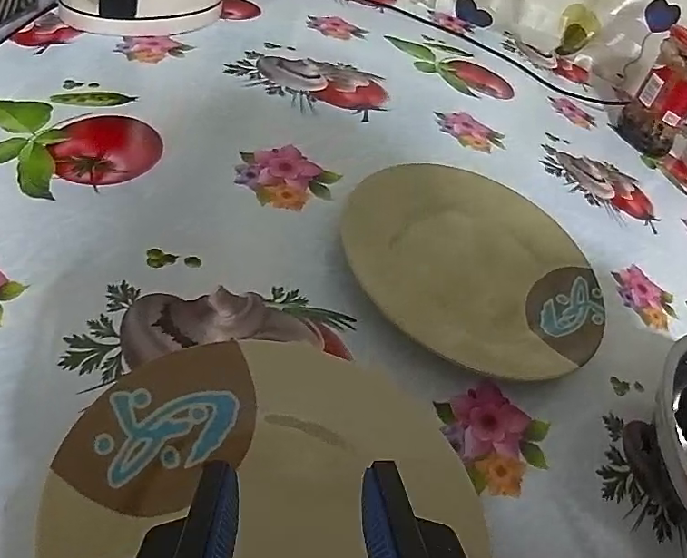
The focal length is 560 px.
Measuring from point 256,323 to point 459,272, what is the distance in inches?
4.34

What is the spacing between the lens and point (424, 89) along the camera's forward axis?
1.427 ft

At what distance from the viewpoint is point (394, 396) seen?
20.8 cm

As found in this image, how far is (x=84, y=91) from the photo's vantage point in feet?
1.054

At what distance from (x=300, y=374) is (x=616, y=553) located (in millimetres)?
164

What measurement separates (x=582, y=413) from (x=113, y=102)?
0.322 m

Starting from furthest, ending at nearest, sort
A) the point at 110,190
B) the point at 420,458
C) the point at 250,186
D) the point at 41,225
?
the point at 250,186 > the point at 110,190 > the point at 41,225 > the point at 420,458

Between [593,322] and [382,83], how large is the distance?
0.249 m

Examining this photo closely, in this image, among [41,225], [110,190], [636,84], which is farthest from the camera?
[636,84]

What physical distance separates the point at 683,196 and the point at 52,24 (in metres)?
0.589

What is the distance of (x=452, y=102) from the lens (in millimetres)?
432

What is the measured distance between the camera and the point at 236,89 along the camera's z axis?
14.16 inches

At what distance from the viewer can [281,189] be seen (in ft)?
0.984

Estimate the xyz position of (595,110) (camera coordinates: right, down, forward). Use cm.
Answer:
(27.4, -18.7, 54.4)

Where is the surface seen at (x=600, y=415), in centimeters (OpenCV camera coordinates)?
(13.2, 6.6, 25.7)

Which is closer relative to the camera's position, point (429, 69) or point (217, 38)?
point (217, 38)

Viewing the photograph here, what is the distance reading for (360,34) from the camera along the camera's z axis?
48.8 centimetres

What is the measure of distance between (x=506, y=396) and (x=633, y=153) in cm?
37.9

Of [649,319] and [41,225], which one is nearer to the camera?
[41,225]

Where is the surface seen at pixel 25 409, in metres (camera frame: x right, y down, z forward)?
(-0.119, 0.047, 0.182)

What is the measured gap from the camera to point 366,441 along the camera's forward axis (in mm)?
202

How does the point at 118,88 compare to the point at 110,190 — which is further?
the point at 118,88

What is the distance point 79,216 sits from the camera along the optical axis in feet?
0.822
